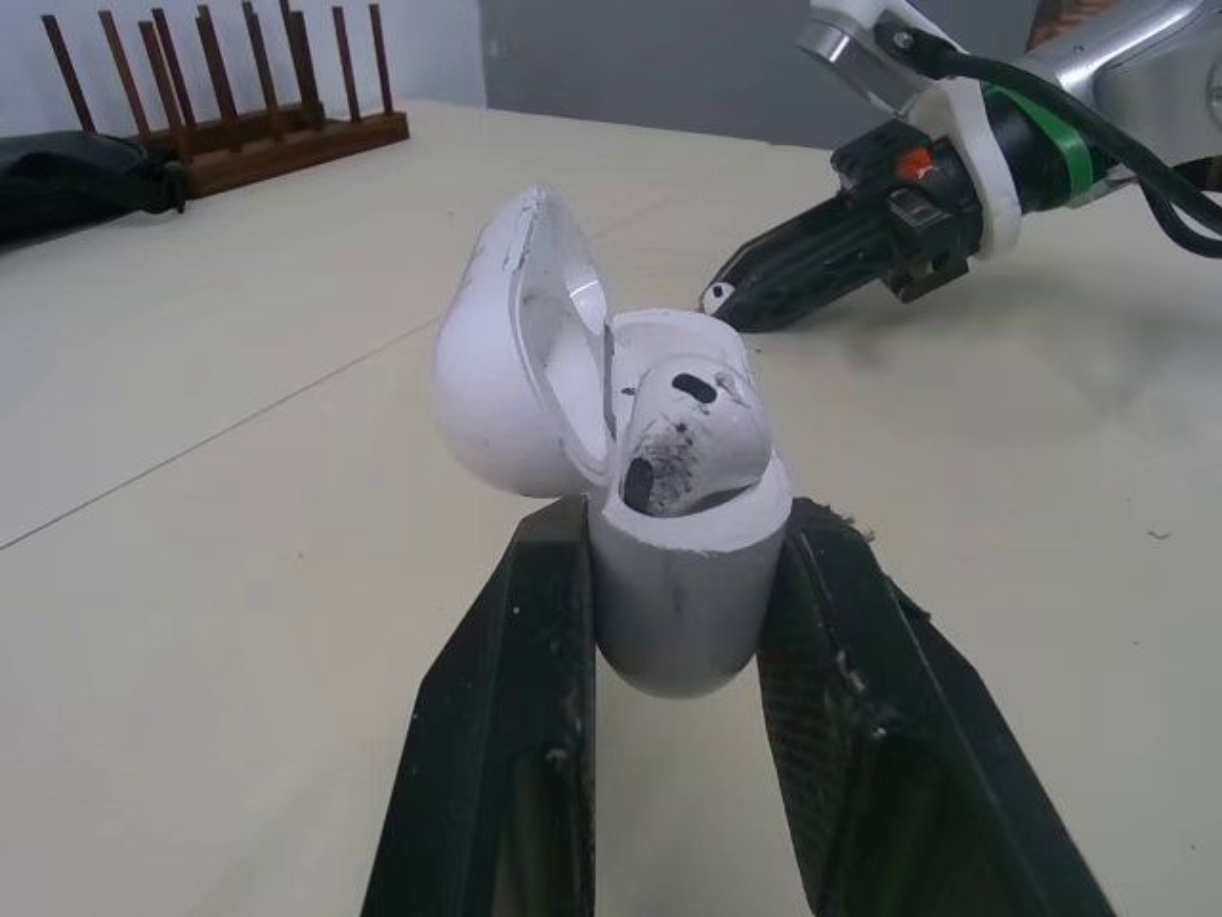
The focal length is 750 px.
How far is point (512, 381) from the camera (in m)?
0.070
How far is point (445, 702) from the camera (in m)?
0.064
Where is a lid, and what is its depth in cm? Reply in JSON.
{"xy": [524, 339], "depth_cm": 7.2}
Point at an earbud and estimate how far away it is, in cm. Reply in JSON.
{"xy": [697, 438], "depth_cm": 7.0}
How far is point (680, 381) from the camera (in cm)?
7.3
